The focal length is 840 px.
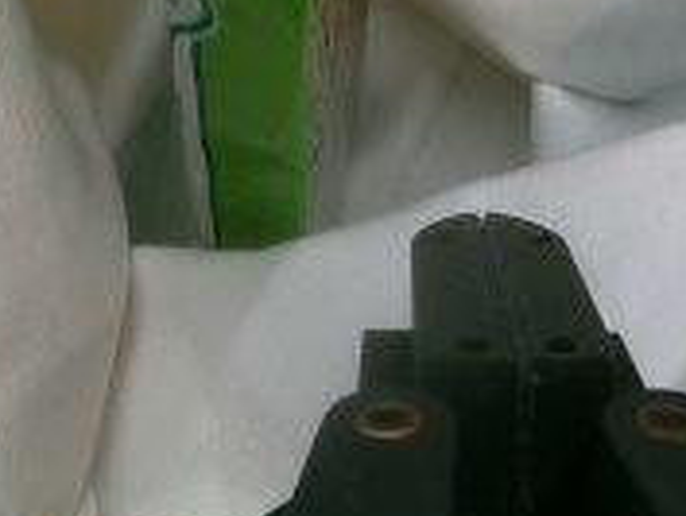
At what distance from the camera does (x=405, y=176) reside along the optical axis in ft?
0.752

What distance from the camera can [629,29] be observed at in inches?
7.78

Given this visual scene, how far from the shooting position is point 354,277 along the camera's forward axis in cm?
12.7

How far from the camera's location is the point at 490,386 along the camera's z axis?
0.257 ft

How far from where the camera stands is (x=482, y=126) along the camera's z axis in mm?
240

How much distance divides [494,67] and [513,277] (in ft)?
0.554

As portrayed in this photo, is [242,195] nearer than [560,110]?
Yes

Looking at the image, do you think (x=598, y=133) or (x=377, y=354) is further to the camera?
(x=598, y=133)

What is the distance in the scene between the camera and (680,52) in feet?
0.647

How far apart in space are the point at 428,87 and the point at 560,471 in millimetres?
178

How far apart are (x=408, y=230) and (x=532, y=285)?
38 millimetres

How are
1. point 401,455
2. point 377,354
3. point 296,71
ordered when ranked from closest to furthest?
point 401,455 < point 377,354 < point 296,71

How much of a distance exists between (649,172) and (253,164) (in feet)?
0.210

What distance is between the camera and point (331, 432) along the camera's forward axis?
71 millimetres

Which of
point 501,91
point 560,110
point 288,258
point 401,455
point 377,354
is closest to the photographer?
point 401,455

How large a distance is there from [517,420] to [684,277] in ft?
0.221

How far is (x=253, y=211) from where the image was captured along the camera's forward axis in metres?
0.130

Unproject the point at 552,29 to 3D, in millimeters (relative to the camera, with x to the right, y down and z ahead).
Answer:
(52, -57, 205)

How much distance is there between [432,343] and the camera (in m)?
0.080

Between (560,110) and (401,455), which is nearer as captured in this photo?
(401,455)

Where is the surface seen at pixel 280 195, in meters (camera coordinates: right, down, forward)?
(-0.009, -0.009, 0.124)

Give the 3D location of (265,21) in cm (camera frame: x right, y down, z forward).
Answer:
(-0.9, -2.9, 10.2)
